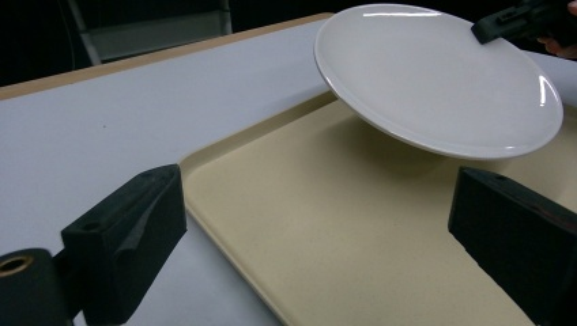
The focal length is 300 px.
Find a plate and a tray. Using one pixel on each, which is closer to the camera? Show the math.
Plate: at (436, 74), depth ≈ 26.8 cm
Tray: at (353, 223), depth ≈ 21.2 cm
Compare the depths: 21.2 < 26.8
Answer: tray
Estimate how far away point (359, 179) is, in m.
0.245
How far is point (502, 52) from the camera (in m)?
0.279
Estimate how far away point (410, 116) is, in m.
0.236
